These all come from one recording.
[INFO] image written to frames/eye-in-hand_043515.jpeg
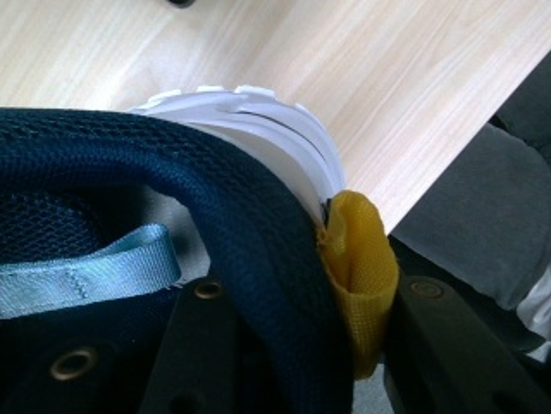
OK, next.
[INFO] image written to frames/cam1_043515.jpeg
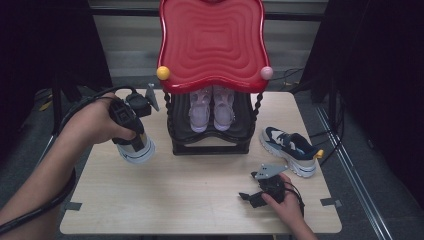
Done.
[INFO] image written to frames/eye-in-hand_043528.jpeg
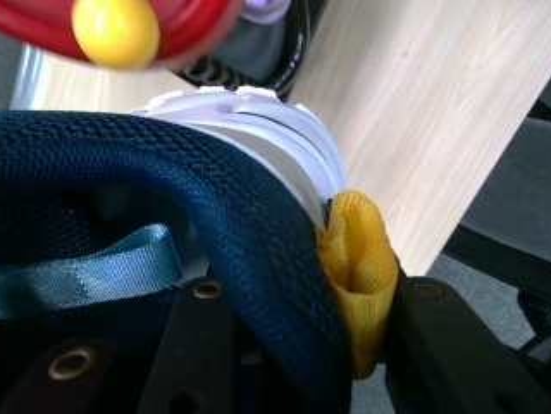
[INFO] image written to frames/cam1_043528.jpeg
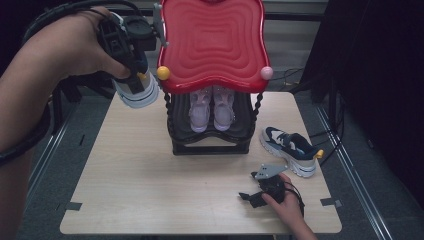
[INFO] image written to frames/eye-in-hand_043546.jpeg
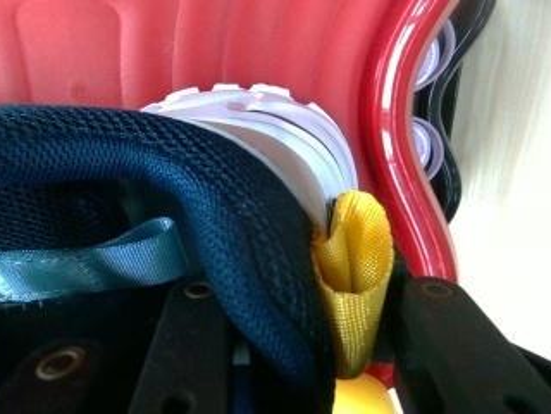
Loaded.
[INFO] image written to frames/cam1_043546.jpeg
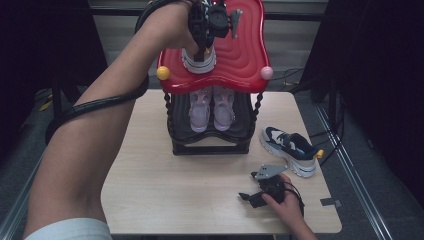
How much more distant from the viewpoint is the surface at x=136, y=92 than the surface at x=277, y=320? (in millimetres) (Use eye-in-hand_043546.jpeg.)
69mm.
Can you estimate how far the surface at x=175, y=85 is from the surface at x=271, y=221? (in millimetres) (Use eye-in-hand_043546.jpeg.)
83mm.
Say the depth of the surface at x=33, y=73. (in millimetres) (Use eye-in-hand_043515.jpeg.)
288mm.
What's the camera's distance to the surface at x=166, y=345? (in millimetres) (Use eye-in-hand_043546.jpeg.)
60mm.
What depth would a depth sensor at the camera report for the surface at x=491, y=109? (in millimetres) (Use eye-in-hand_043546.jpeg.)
394mm.
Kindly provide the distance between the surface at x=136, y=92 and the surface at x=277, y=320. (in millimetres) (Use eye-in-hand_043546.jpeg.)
107mm.
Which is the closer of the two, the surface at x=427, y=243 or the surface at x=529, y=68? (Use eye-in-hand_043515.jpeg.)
The surface at x=529, y=68.
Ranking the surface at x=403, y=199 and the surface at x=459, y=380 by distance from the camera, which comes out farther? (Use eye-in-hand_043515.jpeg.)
The surface at x=403, y=199.
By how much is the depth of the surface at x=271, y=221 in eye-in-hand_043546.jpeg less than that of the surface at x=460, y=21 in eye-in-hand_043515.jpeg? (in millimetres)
234mm.
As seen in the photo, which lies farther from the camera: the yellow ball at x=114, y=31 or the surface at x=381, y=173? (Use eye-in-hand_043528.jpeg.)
The surface at x=381, y=173.
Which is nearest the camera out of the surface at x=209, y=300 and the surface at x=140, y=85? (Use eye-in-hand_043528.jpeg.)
The surface at x=209, y=300.
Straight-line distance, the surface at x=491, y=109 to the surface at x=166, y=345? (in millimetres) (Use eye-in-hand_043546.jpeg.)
430mm.
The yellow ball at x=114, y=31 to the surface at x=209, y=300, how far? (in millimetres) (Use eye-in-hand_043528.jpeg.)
111mm.
